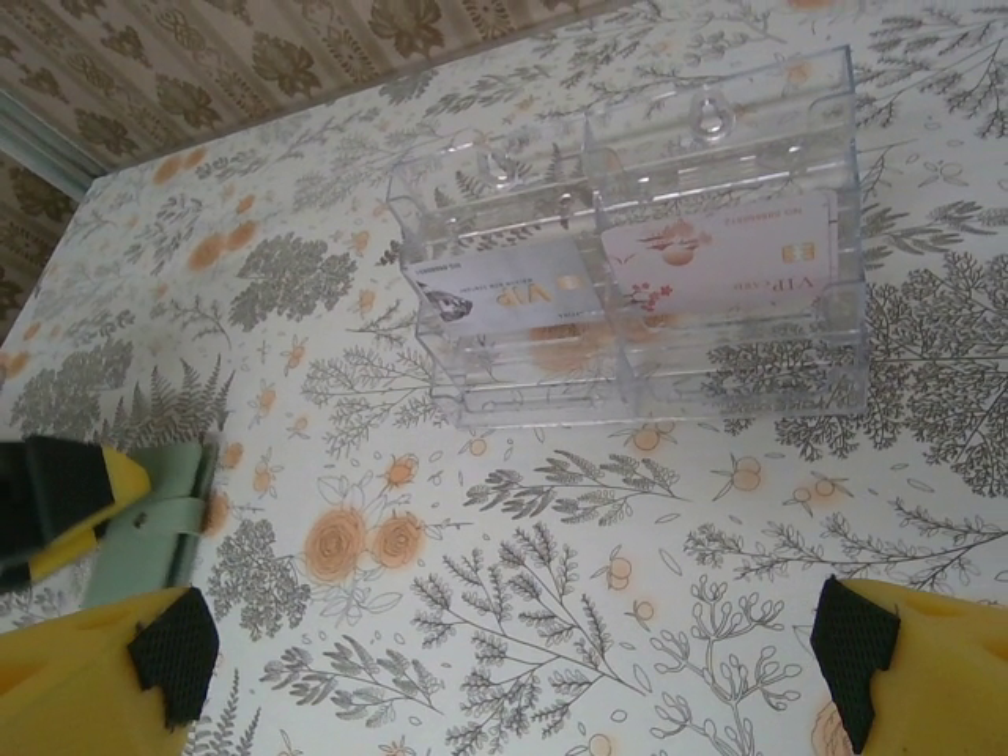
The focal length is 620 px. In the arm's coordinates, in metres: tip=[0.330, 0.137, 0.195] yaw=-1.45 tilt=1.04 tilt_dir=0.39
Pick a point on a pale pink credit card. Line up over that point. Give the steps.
Pale pink credit card: pixel (750, 255)
Going straight down, the gripper lands at: (713, 686)
Offset right in the image ≈ 0.052 m
Offset up in the image ≈ 0.152 m
Image right, in the arm's axes = (cos(yaw), sin(yaw)) = (cos(-1.45), sin(-1.45)) = (0.121, -0.993)
Image up, in the arm's axes = (-sin(yaw), cos(yaw)) = (0.993, 0.121)
Move = offset right × image right + offset up × image up = 0.052 × (0.121, -0.993) + 0.152 × (0.993, 0.121) = (0.157, -0.033) m
Target = tip + move = (0.330, 0.137) + (0.157, -0.033) = (0.487, 0.104) m
Length of the move = √(0.157² + (-0.033)²) = 0.160 m
Lined up to begin with (within 0.02 m)? 0.160 ≥ 0.02, so no
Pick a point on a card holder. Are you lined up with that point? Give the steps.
Card holder: pixel (520, 284)
Going straight down, the gripper lands at: (713, 686)
Offset right in the image ≈ -0.049 m
Offset up in the image ≈ 0.170 m
Image right, in the arm's axes = (cos(yaw), sin(yaw)) = (cos(-1.45), sin(-1.45)) = (0.121, -0.993)
Image up, in the arm's axes = (-sin(yaw), cos(yaw)) = (0.993, 0.121)
Move = offset right × image right + offset up × image up = -0.049 × (0.121, -0.993) + 0.170 × (0.993, 0.121) = (0.163, 0.069) m
Target = tip + move = (0.330, 0.137) + (0.163, 0.069) = (0.493, 0.206) m
Length of the move = √(0.163² + 0.069²) = 0.177 m
Lined up (within 0.02 m)? 0.177 ≥ 0.02, so no
